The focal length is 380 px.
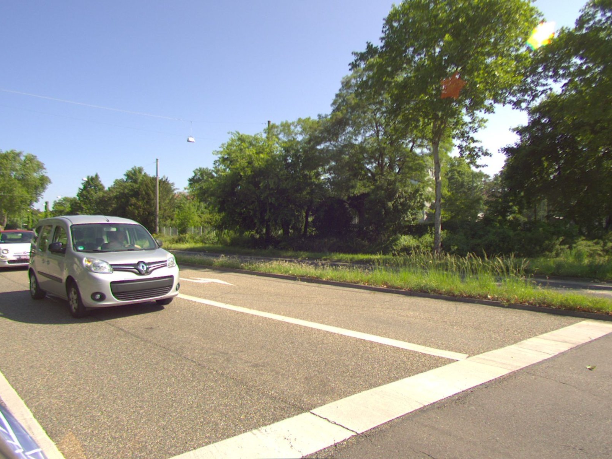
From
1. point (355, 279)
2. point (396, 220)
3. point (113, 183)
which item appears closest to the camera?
point (355, 279)

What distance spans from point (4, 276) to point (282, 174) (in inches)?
734

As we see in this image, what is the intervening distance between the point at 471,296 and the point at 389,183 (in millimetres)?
16295

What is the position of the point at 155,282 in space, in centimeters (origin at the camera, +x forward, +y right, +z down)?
(703, -277, 94)

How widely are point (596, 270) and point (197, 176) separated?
62529mm

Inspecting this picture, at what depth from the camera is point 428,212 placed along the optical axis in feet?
91.9

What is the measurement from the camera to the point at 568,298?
6.63 metres

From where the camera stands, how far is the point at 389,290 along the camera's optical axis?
886 centimetres

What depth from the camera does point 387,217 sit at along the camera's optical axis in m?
23.2

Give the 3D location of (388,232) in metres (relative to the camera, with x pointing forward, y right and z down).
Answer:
(27.82, 5.99, 0.21)

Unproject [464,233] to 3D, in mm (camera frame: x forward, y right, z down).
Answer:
(24506, 10140, 249)

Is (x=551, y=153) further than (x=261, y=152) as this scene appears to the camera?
No

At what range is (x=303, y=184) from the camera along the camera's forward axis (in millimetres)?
29088

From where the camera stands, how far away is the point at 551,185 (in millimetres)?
23451

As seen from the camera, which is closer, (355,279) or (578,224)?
(355,279)

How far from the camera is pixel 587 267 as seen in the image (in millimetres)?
13834

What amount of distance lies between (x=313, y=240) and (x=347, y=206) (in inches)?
151

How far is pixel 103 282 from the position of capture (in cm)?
650

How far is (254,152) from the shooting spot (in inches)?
1091

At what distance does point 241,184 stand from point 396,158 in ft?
35.7

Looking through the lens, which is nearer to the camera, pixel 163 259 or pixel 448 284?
pixel 163 259

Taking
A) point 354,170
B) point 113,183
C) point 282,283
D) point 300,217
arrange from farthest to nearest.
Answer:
1. point 113,183
2. point 300,217
3. point 354,170
4. point 282,283

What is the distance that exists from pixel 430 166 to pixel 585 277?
1236 centimetres
